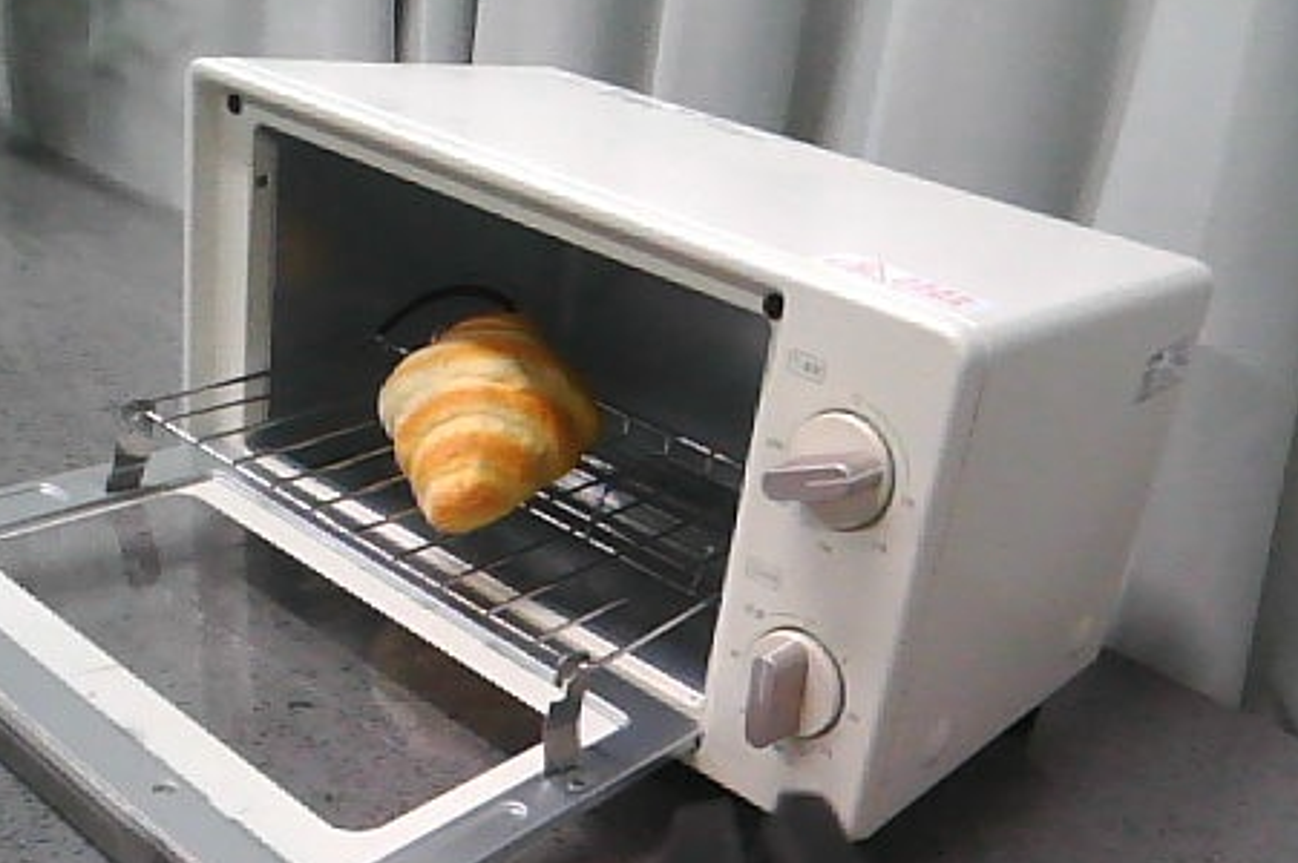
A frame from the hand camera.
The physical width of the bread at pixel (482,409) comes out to 74 mm.
